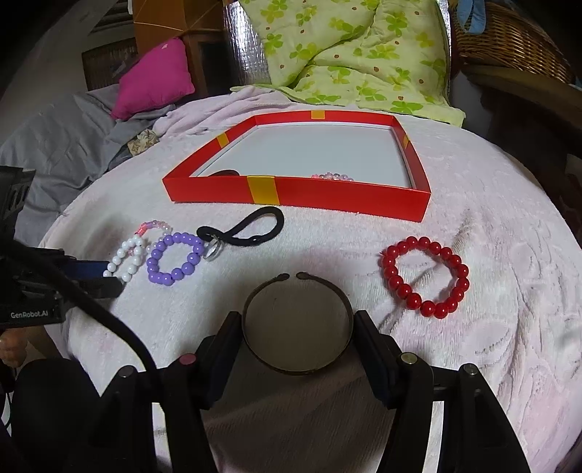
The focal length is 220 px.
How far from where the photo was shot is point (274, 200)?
0.629 ft

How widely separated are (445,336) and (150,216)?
0.993 feet

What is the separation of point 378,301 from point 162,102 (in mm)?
977

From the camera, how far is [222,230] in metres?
0.184

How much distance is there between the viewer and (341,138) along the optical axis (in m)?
0.293

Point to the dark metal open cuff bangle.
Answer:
(297, 328)

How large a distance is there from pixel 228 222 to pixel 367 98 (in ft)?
2.222

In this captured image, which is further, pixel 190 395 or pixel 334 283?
pixel 334 283

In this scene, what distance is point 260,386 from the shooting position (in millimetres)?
102

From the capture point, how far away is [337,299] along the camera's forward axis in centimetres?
12.2

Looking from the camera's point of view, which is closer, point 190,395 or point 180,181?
point 190,395

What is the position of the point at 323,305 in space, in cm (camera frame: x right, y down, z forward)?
(1.6, 2.7, 12.1)

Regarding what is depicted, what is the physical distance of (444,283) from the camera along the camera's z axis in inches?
4.80

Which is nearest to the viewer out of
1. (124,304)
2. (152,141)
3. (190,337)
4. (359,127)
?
(190,337)

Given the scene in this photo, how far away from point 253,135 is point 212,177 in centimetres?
20.8

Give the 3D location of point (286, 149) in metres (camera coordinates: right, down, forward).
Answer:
(-0.011, -0.144, 0.277)

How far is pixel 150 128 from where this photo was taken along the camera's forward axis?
577mm

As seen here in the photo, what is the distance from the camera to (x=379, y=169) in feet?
0.732
